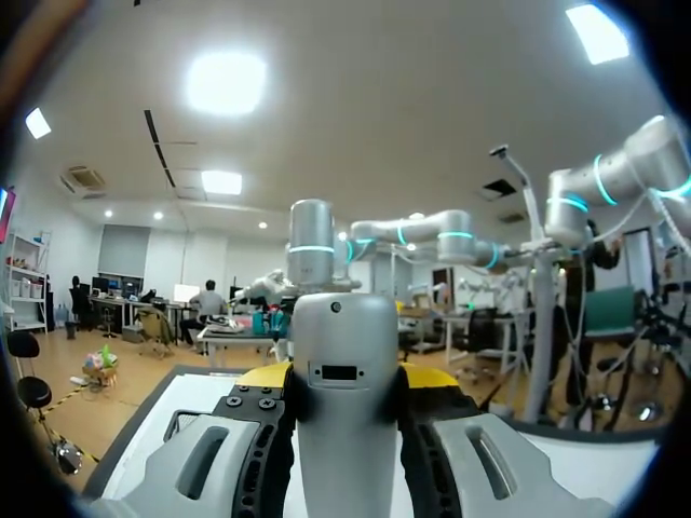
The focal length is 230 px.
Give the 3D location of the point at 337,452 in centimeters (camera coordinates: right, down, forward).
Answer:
(-0.6, 7.7, 7.2)

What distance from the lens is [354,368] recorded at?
0.260ft

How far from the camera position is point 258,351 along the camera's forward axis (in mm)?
3626

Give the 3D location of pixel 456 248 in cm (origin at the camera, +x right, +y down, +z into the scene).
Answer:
(34.5, -6.1, 69.7)

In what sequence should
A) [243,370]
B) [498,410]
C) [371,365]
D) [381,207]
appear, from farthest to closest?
[381,207] > [498,410] > [243,370] > [371,365]

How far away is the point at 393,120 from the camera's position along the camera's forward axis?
5.934 ft

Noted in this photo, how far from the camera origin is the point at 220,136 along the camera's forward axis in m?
1.852

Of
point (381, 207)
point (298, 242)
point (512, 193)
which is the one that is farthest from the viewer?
point (381, 207)

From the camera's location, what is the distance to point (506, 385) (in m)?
1.802

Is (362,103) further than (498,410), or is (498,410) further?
(362,103)

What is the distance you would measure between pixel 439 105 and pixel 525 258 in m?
1.567

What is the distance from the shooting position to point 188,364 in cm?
242.5

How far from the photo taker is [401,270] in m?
5.497

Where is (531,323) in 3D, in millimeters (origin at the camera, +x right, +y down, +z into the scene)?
(3148, 979, 2994)

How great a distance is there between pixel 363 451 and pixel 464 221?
765 millimetres

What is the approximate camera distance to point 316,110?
5.576 feet

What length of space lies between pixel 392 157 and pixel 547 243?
213.2 cm

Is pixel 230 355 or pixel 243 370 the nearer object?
pixel 243 370

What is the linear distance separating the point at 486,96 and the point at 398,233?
5.511 feet

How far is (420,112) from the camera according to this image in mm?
1663

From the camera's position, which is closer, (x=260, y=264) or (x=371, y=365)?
(x=371, y=365)

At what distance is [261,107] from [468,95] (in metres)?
1.799

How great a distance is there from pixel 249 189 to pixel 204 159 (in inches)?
38.85
